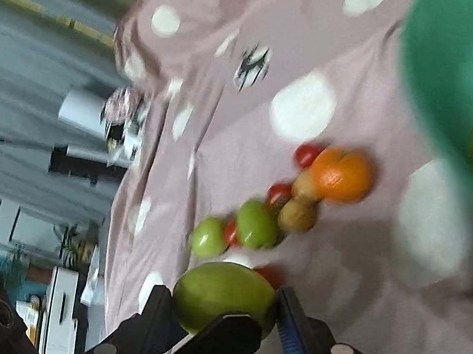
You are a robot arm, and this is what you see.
Which side of the orange @ (343, 175) would I tap, left or right as seen in the image, to move it closer to the green fruit @ (255, 223)?
Right.

Measuring x from the photo's centre, increasing to the right, is the orange @ (343, 175)'s horizontal error positive or negative?
Positive.

